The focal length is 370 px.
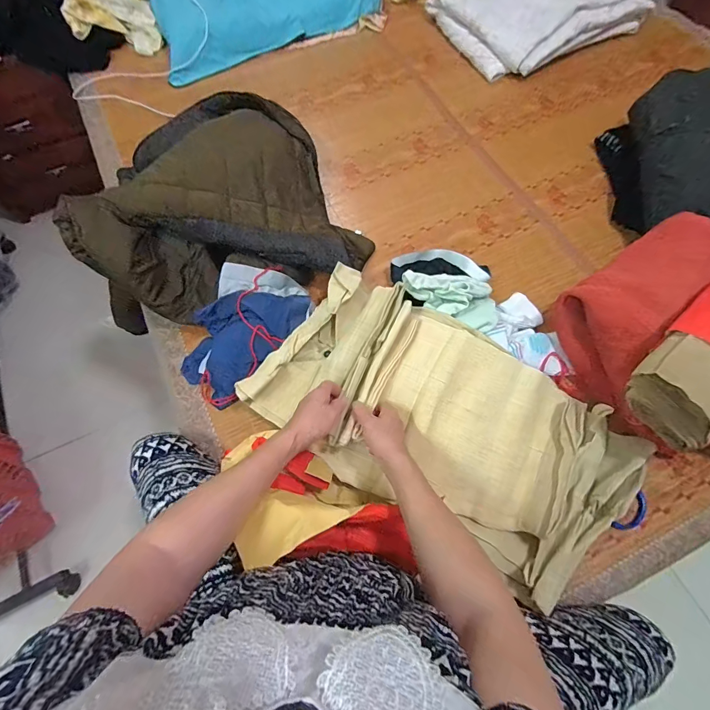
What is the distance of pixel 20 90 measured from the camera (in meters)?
1.19

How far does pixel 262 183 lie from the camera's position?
2.541ft

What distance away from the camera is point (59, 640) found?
0.25 m

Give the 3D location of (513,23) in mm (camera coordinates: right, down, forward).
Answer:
(424, -891, 1004)

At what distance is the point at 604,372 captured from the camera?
64.9cm

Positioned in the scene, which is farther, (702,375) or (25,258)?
(25,258)

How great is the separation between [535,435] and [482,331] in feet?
0.66

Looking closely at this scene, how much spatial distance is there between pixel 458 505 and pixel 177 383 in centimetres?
54.6

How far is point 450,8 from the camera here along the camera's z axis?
1.09 metres

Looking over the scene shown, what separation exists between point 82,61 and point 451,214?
1.13m

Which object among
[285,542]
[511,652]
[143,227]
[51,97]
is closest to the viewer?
[511,652]

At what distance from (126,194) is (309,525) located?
2.084 feet

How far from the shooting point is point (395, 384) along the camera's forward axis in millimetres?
635

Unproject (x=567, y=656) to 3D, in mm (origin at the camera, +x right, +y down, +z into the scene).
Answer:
(278, 396, 490)

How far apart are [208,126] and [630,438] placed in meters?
1.03

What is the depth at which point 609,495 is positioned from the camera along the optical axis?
1.891 feet

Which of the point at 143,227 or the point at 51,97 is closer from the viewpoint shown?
the point at 143,227

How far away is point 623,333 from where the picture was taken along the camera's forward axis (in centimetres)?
61.2

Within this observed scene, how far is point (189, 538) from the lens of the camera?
1.278 feet

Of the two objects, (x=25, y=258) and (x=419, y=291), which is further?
(x=25, y=258)

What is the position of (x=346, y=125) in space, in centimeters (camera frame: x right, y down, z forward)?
(-2.2, -61.6, 100.3)

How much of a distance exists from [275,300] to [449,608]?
1.764 feet

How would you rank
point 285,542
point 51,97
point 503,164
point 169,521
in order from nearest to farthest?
1. point 169,521
2. point 285,542
3. point 503,164
4. point 51,97
